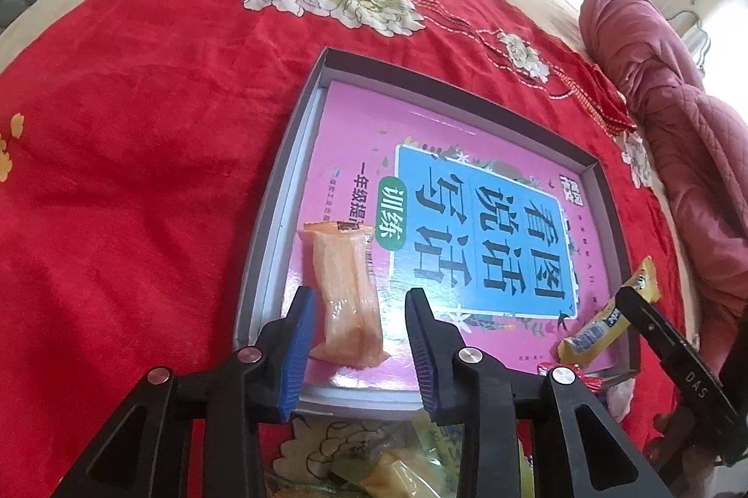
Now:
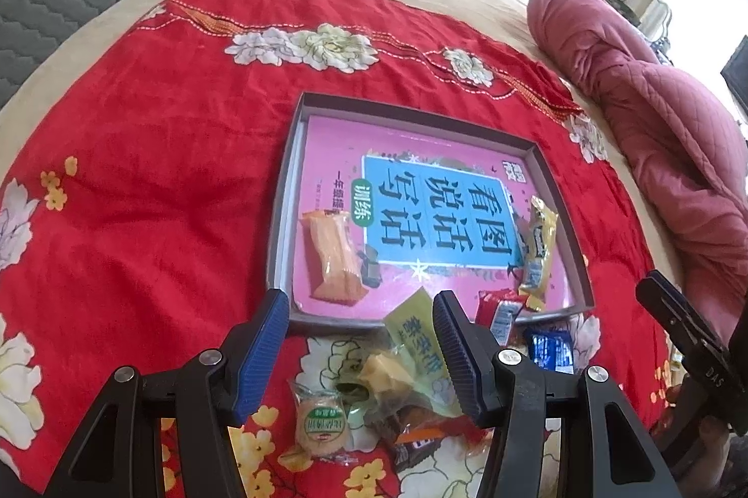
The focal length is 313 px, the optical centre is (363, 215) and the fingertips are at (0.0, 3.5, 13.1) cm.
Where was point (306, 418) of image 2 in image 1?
out of view
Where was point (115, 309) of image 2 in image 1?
[34, 334]
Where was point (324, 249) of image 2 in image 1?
[331, 285]
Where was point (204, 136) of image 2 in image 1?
[181, 93]
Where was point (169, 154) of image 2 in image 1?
[130, 115]
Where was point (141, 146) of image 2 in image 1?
[98, 102]
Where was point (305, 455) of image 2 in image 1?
out of view
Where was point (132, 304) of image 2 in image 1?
[53, 330]
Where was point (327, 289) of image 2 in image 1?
[331, 347]
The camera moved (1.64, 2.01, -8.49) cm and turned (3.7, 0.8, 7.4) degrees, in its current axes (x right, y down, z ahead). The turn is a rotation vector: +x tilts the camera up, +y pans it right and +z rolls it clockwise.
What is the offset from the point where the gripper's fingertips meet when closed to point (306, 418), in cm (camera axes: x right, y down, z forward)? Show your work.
Same point in image 1: out of view, so can't triangulate
Depth: about 15.8 cm
Right of the camera: about -3.5 cm
Down from the camera: about 12.3 cm
From the fingertips = (right, down, depth) - fingertips = (-3.5, 12.3, 15.8) - (0.0, 3.5, 13.1) = (-3.5, 8.8, 2.7) cm
Between the fingers? no
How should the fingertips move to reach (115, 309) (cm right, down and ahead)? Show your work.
Same point in image 1: (34, 334)
Lens distortion: too large to triangulate
Depth: about 16.4 cm
Right of the camera: about -17.8 cm
Down from the camera: about 6.7 cm
From the fingertips = (right, down, depth) - fingertips = (-17.8, 6.7, 16.4) - (0.0, 3.5, 13.1) = (-17.8, 3.2, 3.3) cm
Between the fingers? no
